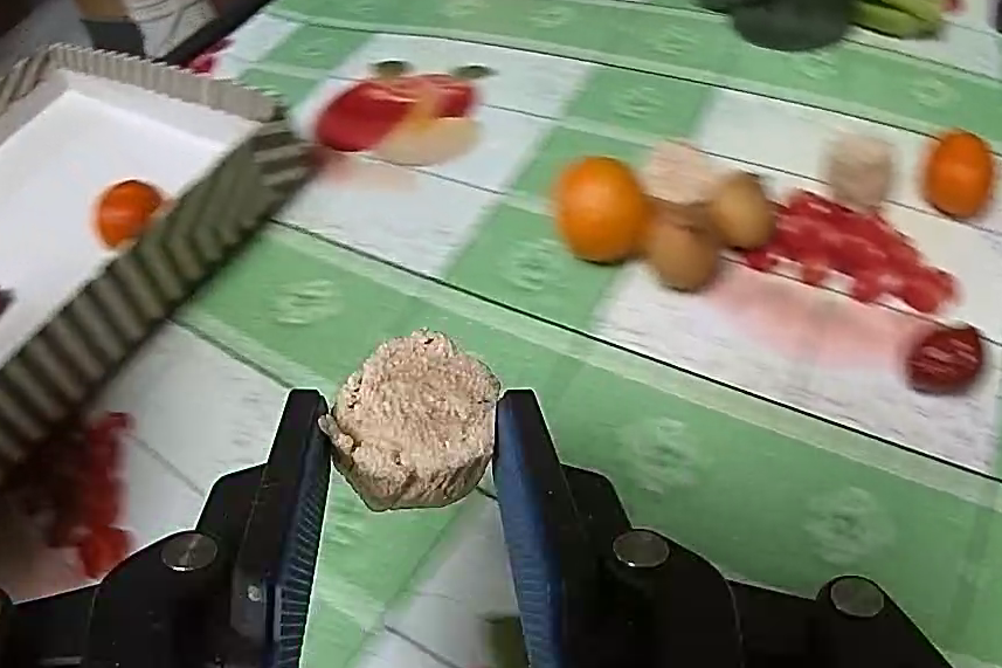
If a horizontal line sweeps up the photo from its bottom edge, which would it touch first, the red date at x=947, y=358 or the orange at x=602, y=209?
the red date
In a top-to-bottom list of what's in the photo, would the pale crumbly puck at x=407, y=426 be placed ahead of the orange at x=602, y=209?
no
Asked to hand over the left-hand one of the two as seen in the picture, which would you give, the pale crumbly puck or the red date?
the pale crumbly puck
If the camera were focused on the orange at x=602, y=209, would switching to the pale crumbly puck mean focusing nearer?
yes
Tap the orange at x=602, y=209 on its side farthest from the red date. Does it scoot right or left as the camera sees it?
right
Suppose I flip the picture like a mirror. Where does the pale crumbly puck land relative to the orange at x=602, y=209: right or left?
right
